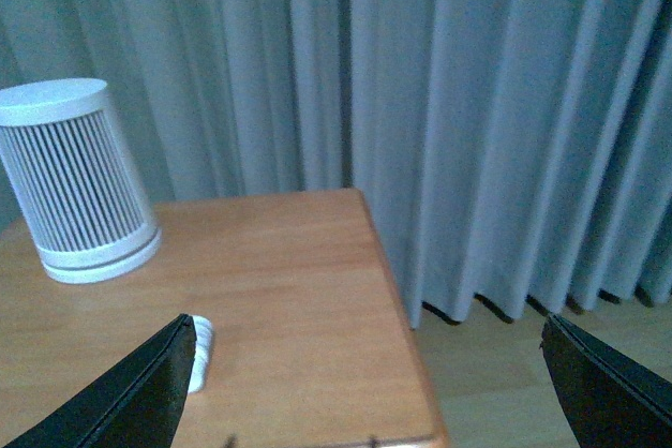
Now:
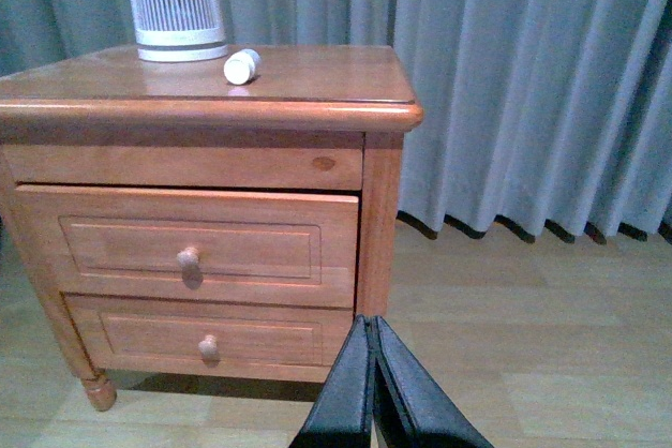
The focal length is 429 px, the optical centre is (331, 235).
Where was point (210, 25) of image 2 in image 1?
[134, 225]
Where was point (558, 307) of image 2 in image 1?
[556, 411]
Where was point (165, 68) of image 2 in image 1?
[81, 310]
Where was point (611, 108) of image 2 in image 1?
[585, 191]
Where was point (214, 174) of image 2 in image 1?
out of view
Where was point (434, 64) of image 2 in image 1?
[398, 165]
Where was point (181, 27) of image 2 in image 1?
[94, 241]
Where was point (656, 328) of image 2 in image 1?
hidden
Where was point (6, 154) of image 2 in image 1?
out of view
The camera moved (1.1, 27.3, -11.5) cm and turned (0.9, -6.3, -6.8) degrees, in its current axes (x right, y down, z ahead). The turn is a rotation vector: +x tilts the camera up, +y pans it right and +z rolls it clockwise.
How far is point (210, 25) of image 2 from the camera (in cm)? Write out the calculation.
Same point in image 1: (134, 225)
Lens distortion: small
With the camera's turn undone = (134, 225) rotated by (-0.9, 6.3, 6.8) degrees = (191, 212)
Shift in y = 212 − 25 = 187 px
Pixels from centre = 212 − 235 = -23 px
Depth = (focal length × move down − pixels from centre × move ahead) / shift = (429 × 27.3 − (-23) × (-11.5)) / 187 = (11711.7 − 264.5) / 187 = 11447.2 / 187 = 61.2 cm
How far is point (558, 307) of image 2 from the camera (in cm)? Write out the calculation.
Same point in image 1: (556, 411)
Lens distortion: small
With the camera's turn undone = (556, 411) rotated by (-0.9, 6.3, 6.8) degrees = (597, 461)
Shift in y = 461 − 307 = 154 px
Pixels from centre = 461 − 235 = 226 px
Depth = (focal length × move down − pixels from centre × move ahead) / shift = (429 × 27.3 − 226 × (-11.5)) / 154 = (11711.7 − (-2599)) / 154 = 14310.7 / 154 = 92.9 cm
